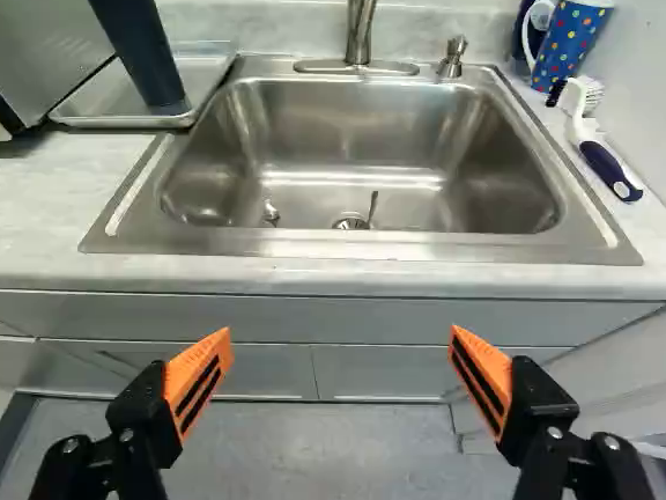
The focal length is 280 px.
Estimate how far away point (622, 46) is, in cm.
41.4
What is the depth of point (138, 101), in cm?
48.7
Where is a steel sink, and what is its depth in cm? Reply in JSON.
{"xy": [356, 157], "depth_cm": 66.7}
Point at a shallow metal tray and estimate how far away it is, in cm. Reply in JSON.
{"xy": [200, 74], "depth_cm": 54.9}
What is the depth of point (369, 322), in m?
0.368
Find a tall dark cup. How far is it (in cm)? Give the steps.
Position in the image: (134, 39)
Endpoints: (116, 55), (164, 31)
Size in pixels = √((164 - 116)² + (55 - 31)²) = 54 px
Actual size ≈ 8.0 cm
Depth = focal length × actual size / size in pixels = 280 × 8.0 / 54 = 41.5 cm
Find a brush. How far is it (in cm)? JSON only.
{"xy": [605, 157], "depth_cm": 37.8}
